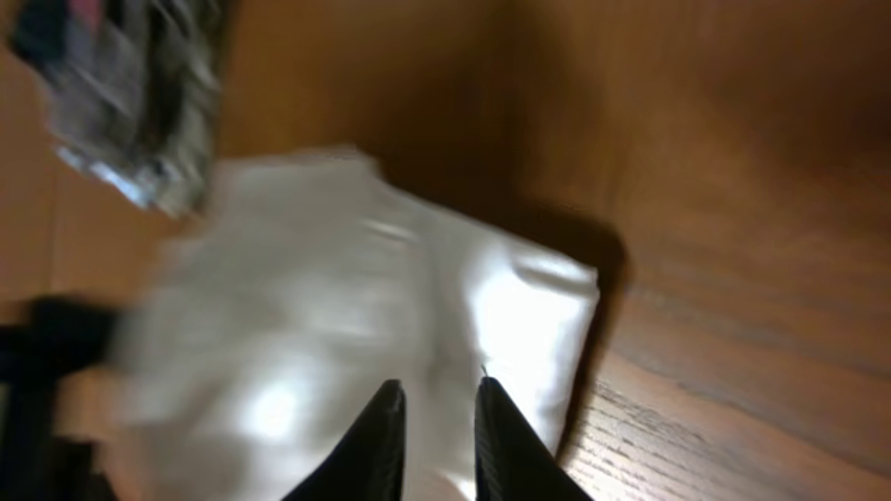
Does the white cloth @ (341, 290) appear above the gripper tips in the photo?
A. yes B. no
A.
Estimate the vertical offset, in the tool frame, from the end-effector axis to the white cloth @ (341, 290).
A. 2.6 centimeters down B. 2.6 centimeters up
A.
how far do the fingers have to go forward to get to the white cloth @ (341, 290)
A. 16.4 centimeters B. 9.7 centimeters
B.
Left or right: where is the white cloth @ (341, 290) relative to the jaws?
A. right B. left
B.
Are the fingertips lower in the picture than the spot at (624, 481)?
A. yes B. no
B.
